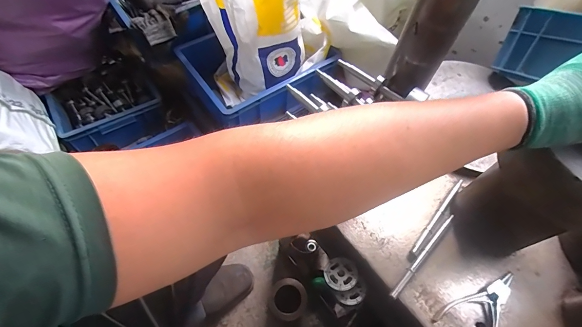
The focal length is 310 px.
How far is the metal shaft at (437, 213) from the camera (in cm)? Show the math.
Endpoints: (461, 179), (412, 255)
Real size ≈ 14.2 cm
Size in the image = sqrt((461 - 412)^2 + (255 - 179)^2) = 90 px
Depth = focal length * real size / size in the image = 310 * 14.2 / 90 = 48.9 cm
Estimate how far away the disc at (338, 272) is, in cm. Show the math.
Endpoints: (323, 274), (358, 274)
Real size ≈ 5.5 cm
Size in the image = 358 - 323 = 35 px
Depth = focal length * real size / size in the image = 310 * 5.5 / 35 = 48.7 cm
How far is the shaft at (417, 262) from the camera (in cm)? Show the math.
Endpoints: (453, 215), (392, 297)
Real size ≈ 15.0 cm
Size in the image = sqrt((453 - 392)^2 + (297 - 215)^2) = 102 px
Depth = focal length * real size / size in the image = 310 * 15.0 / 102 = 45.6 cm
